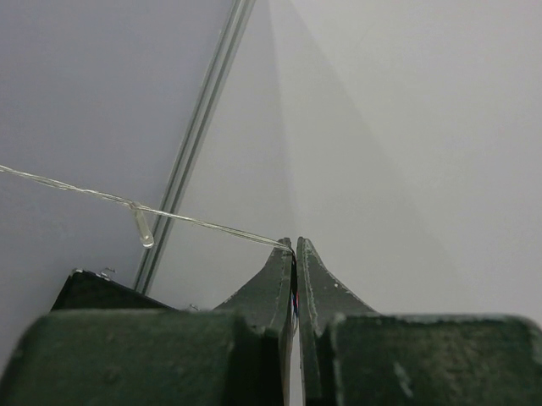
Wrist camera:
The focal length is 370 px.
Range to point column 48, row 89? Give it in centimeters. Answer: 61.5 centimeters
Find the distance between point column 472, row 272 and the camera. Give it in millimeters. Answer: 414 millimeters
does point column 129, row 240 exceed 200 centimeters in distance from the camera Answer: Nope
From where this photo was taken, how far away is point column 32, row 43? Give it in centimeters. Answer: 57.8 centimeters
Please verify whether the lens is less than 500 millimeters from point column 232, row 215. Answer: Nope
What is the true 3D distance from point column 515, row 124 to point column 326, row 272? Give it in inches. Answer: 16.3 inches
